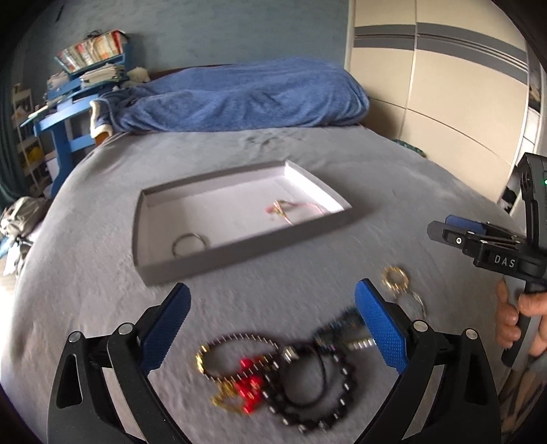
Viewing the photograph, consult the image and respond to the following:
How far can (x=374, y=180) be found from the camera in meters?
0.460

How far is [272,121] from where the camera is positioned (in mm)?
866

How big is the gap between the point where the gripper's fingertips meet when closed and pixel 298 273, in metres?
0.113

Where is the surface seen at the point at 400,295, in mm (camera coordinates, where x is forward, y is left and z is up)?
(211, -152, -84)

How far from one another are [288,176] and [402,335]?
38.6 centimetres

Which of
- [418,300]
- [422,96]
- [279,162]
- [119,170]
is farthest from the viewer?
[422,96]

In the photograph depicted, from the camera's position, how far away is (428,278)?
228 mm

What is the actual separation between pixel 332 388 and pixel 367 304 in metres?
0.106

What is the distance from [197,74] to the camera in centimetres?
87.3

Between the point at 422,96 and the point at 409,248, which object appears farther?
the point at 422,96

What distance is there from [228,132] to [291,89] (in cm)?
42.8

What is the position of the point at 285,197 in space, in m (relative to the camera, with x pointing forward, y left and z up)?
(0.363, -0.020, 0.049)

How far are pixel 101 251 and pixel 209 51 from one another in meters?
1.677

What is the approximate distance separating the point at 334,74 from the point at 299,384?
1210mm

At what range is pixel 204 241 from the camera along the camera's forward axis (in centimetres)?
26.9

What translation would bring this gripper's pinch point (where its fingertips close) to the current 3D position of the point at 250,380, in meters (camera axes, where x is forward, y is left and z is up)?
(0.005, 0.019, -0.090)

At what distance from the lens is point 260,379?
135 mm

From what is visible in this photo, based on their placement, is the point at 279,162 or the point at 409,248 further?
the point at 279,162

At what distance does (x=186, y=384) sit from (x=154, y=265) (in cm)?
12.0

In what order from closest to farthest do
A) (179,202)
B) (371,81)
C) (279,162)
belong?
(179,202) → (279,162) → (371,81)

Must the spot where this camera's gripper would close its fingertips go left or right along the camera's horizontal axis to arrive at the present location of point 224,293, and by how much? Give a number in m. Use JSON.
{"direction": "left", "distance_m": 0.052}

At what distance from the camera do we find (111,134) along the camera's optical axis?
65.2 cm

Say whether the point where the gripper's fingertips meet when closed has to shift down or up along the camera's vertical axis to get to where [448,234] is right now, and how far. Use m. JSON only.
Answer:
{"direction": "up", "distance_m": 0.026}

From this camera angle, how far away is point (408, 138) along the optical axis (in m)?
1.221

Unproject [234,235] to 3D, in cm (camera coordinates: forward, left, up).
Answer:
(28.3, 5.4, -1.3)

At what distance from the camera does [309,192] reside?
1.226ft
